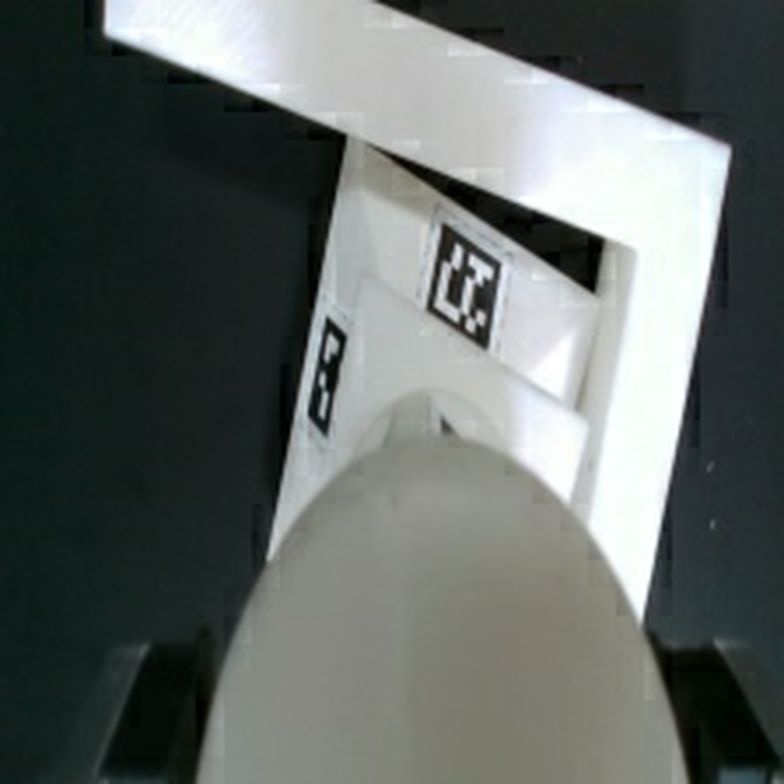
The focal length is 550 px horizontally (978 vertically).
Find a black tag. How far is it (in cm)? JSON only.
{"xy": [467, 281], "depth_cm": 16.7}
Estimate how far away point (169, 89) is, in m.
0.184
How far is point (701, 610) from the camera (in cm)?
19.5
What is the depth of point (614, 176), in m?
0.152
